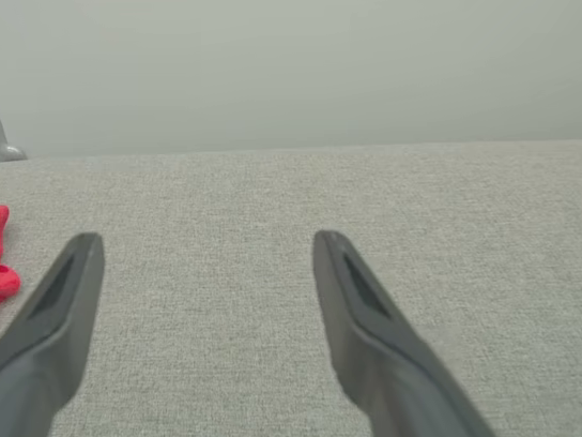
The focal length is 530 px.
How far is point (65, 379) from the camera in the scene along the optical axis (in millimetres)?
79

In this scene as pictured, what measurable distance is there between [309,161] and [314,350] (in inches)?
8.39

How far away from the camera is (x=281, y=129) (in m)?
0.721

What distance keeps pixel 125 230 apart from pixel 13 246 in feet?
0.264

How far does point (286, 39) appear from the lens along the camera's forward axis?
0.644m

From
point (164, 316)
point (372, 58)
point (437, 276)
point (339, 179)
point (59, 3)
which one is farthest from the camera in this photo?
point (372, 58)

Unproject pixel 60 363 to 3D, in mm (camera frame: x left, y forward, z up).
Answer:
(36, 77, -23)

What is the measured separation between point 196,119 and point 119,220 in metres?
0.364

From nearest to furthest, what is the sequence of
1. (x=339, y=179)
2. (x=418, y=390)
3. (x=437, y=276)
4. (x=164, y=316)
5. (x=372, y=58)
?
(x=418, y=390), (x=164, y=316), (x=437, y=276), (x=339, y=179), (x=372, y=58)

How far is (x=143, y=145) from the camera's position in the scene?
2.340ft

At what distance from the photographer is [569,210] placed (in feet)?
1.288

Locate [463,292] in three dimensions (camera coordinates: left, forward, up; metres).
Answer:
(-0.096, 0.319, -0.042)

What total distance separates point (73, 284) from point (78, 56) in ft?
2.056

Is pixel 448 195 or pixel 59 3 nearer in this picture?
pixel 448 195

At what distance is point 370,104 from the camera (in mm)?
713

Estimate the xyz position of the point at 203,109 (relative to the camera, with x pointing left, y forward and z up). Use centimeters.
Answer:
(11.7, 69.0, 14.7)

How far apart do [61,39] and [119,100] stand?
0.348 feet

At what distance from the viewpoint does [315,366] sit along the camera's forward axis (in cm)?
27.1

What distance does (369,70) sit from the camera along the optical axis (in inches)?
26.86

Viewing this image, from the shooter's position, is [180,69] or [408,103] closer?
[180,69]

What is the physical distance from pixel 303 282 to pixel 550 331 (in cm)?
12.9

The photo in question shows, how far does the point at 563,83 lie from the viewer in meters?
0.724

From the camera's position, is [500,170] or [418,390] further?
[500,170]
